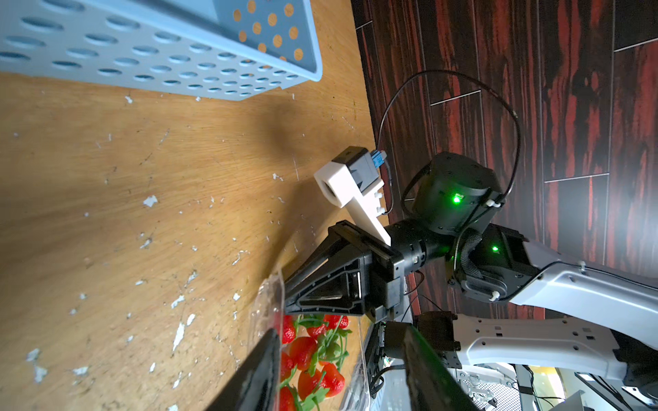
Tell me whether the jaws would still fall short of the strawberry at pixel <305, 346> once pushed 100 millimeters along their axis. no
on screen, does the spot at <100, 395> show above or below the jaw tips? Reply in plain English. The spot at <100, 395> appears below the jaw tips in the photo.
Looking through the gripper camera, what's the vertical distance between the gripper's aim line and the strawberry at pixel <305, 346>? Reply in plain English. Shift 120 millimeters down to line up.
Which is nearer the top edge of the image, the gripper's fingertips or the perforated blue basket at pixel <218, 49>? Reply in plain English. The perforated blue basket at pixel <218, 49> is nearer the top of the image than the gripper's fingertips.
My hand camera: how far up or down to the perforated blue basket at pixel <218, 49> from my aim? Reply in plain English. Moving 101 millimeters up aligns it.
